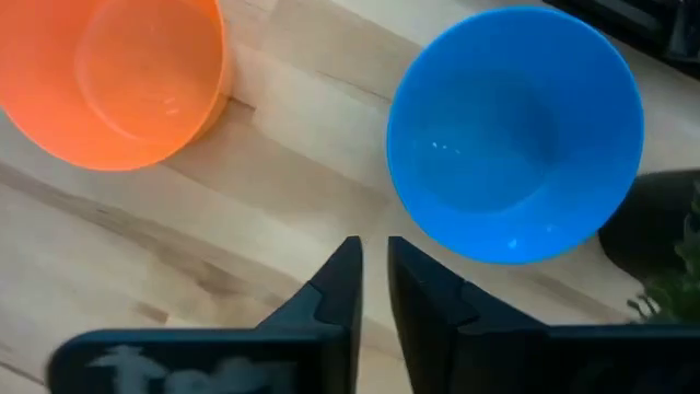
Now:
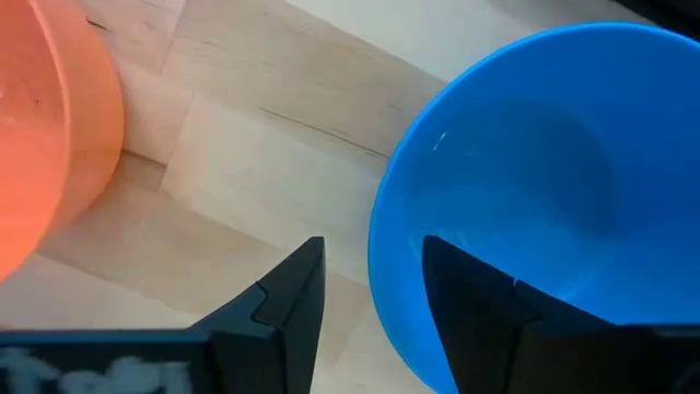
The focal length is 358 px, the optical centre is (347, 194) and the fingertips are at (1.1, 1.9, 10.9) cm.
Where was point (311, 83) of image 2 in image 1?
[350, 55]
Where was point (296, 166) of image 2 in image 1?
[339, 109]
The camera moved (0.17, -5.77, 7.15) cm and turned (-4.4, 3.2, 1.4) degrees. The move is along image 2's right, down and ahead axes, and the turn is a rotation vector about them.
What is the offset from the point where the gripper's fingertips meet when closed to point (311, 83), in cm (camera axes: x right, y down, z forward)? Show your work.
Match in image 1: (350, 55)
Lens distortion: small
Corrected for the turn = (350, 55) rotated by (4.4, -3.2, -1.4) degrees = (326, 22)
Disparity in y = 22 - 83 = -61 px
Pixels from centre = 22 - 194 = -172 px
Depth = (focal length · move down - pixels from centre · move ahead) / disparity = (358 · (-5.77) - (-172) · 7.15) / (-61) = (-2065.66 - (-1229.8)) / (-61) = -835.86 / (-61) = 13.7 cm
Right of the camera = (x - centre x) · depth / focal length = (311 - 347) · 13.7 / 358 = -1.4 cm
Down from the camera = (y - centre y) · depth / focal length = (83 - 194) · 13.7 / 358 = -4.2 cm
Offset = (right, down, depth) - fingertips = (-1.4, -4.2, 13.7) - (1.1, 1.9, 10.9) = (-2.5, -6.1, 2.8) cm
If I closed now, would that point be between the fingertips? no
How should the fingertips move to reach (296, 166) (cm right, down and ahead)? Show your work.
Match in image 1: (339, 109)
Lens distortion: small
Corrected for the turn = (339, 109) rotated by (4.4, -3.2, -1.4) degrees = (316, 80)
Disparity in y = 80 - 166 = -86 px
Pixels from centre = 80 - 194 = -114 px
Depth = (focal length · move down - pixels from centre · move ahead) / disparity = (358 · (-5.77) - (-114) · 7.15) / (-86) = (-2065.66 - (-815.1)) / (-86) = -1250.56 / (-86) = 14.5 cm
Right of the camera = (x - centre x) · depth / focal length = (296 - 347) · 14.5 / 358 = -2.1 cm
Down from the camera = (y - centre y) · depth / focal length = (166 - 194) · 14.5 / 358 = -1.1 cm
Offset = (right, down, depth) - fingertips = (-2.1, -1.1, 14.5) - (1.1, 1.9, 10.9) = (-3.2, -3.0, 3.6) cm
If I closed now, would that point be between the fingertips? no
